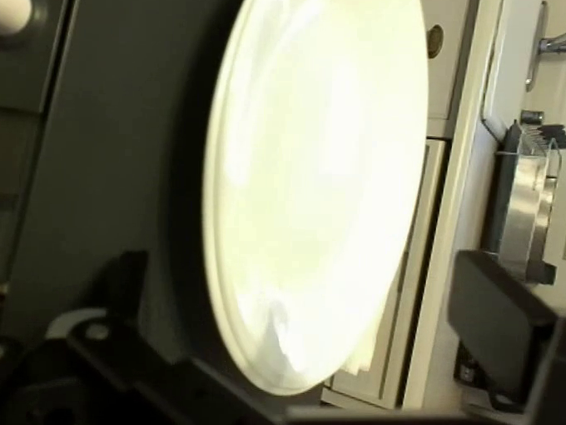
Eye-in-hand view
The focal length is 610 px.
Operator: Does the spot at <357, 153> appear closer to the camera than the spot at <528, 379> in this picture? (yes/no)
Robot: No.
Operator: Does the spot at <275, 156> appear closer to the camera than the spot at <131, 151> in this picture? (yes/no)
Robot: No.
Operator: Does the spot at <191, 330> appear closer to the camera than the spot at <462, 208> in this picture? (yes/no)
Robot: Yes.
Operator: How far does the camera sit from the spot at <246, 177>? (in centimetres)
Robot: Around 17.3 centimeters.
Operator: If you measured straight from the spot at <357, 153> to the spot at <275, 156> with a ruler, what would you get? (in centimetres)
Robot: Around 5.9 centimeters.
